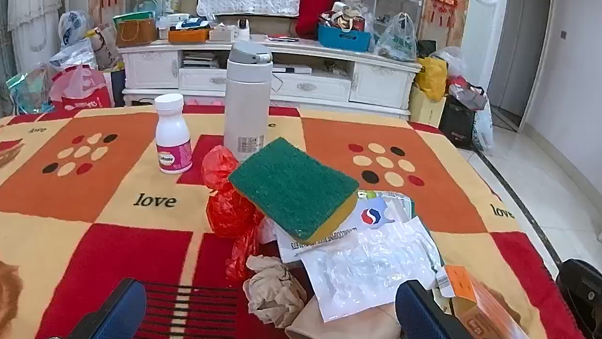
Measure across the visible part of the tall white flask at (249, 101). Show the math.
Real size ≈ 6.0 cm
Endpoints: (225, 100), (269, 102)
Apparent size = sqrt((269 - 225)^2 + (102 - 100)^2) = 44 px
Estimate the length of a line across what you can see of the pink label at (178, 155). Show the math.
Real size ≈ 4.7 cm
Endpoints: (158, 159), (191, 154)
Apparent size = sqrt((191 - 158)^2 + (159 - 154)^2) = 33 px
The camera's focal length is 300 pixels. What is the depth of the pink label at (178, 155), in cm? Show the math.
Depth = focal length * real size / apparent size = 300 * 4.7 / 33 = 42.7 cm
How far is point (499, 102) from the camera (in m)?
3.068
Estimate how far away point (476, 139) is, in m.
1.755
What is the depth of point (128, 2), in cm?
163.1
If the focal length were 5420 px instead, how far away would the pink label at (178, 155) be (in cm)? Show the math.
Depth = focal length * real size / apparent size = 5420 * 4.7 / 33 = 771.9 cm
